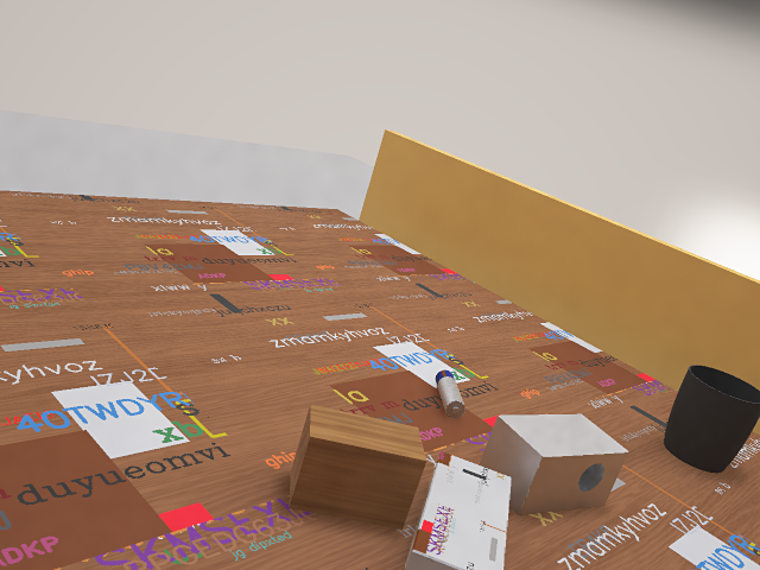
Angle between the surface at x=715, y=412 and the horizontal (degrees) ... 89°
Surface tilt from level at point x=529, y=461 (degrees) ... 90°
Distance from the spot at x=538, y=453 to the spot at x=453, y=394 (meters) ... 0.116 m
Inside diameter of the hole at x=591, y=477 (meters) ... 0.021 m
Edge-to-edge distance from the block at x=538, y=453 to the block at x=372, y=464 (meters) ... 0.069 m
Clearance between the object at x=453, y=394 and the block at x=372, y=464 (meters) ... 0.115 m
